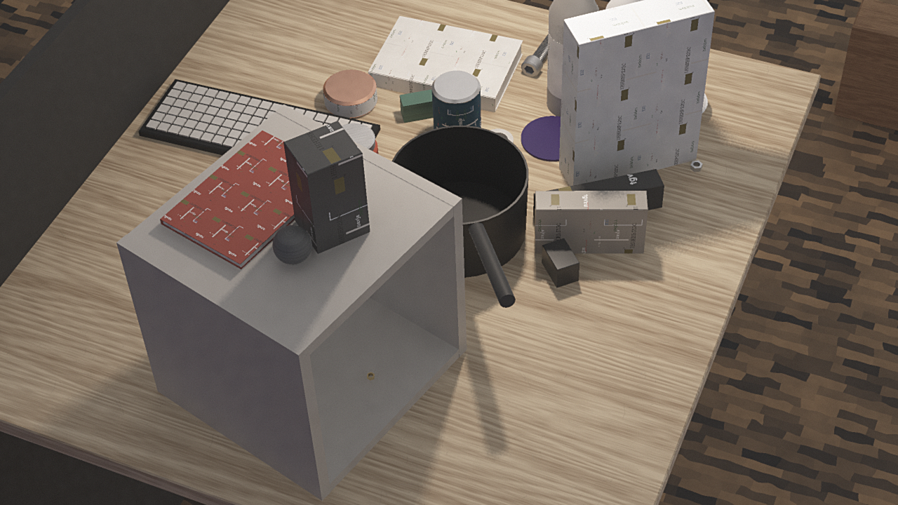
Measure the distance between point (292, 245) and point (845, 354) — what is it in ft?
5.852

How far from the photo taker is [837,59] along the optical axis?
389.0cm

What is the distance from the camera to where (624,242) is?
2.226 meters

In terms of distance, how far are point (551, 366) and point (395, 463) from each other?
260 millimetres

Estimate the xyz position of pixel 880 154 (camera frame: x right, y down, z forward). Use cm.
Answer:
(102.0, -23.2, 365.9)

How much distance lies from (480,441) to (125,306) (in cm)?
55.8

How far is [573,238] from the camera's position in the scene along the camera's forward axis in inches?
87.51

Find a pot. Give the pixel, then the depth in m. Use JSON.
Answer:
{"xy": [483, 191], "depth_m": 2.333}

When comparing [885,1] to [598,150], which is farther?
[885,1]

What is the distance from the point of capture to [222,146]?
7.875 feet

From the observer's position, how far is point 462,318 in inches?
81.75

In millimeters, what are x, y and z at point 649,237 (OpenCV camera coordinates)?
(293, -22, 2266)

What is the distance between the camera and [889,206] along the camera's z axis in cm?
354.5

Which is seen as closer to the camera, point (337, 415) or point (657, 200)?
point (337, 415)

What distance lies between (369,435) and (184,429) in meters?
0.251

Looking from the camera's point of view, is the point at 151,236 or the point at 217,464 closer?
the point at 151,236

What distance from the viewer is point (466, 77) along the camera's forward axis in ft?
7.705

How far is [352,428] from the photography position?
2.030 m
